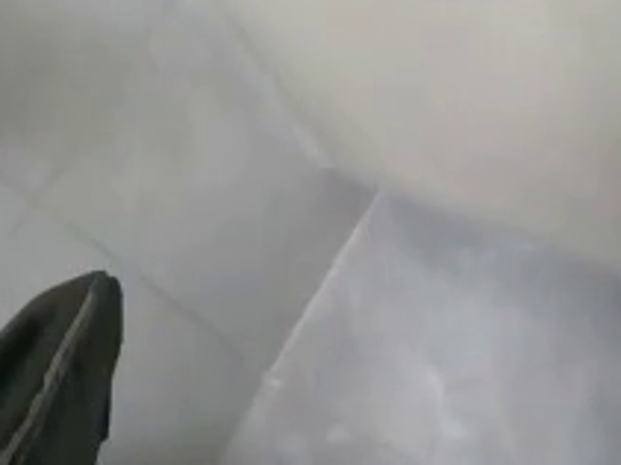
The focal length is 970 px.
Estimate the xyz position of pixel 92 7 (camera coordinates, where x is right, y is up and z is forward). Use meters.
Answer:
(-0.147, 0.153, 0.710)

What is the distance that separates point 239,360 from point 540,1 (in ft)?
1.905

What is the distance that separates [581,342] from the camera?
94.8 cm

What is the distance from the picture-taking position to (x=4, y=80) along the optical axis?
26.82 inches

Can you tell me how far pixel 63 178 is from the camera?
745 mm

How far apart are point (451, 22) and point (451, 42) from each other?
22 mm

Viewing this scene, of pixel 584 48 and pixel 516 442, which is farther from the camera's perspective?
pixel 516 442

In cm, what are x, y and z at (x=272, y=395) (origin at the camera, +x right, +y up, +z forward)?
(-3.8, -17.6, 103.5)

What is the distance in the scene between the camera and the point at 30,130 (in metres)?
0.709

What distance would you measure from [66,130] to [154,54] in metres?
0.090

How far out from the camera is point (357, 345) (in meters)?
1.068

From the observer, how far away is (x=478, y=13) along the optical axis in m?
0.527

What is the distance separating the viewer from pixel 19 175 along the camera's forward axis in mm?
717

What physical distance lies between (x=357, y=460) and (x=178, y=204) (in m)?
0.352

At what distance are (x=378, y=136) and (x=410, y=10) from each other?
21.4 centimetres

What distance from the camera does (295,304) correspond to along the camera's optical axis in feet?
3.303

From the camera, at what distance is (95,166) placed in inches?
29.98

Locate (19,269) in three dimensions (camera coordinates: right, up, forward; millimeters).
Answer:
(-212, -30, 746)

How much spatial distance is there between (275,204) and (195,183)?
4.13 inches
